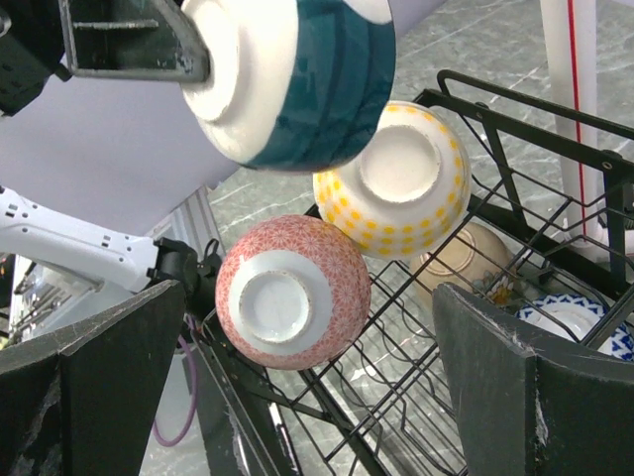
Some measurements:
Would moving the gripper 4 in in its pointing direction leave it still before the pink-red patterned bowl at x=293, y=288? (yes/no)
No

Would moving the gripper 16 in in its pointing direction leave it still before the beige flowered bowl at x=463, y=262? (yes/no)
No

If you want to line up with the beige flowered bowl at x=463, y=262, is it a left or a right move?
My answer: right.

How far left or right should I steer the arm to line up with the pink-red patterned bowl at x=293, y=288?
For the pink-red patterned bowl at x=293, y=288: 1.4 cm to the left.

